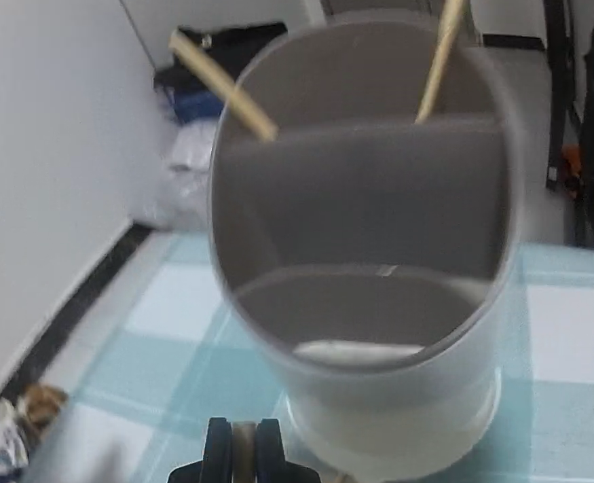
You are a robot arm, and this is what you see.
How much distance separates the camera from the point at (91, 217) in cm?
Measured from the camera, the point at (91, 217) is 106.8 centimeters away.
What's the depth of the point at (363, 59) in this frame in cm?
The point at (363, 59) lies at roughly 16.1 centimeters from the camera.
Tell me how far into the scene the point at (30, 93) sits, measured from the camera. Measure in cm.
In this image, the depth of the point at (30, 93) is roughly 86.0 centimeters.
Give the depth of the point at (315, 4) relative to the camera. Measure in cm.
The estimated depth of the point at (315, 4) from the camera is 224.0 centimeters.
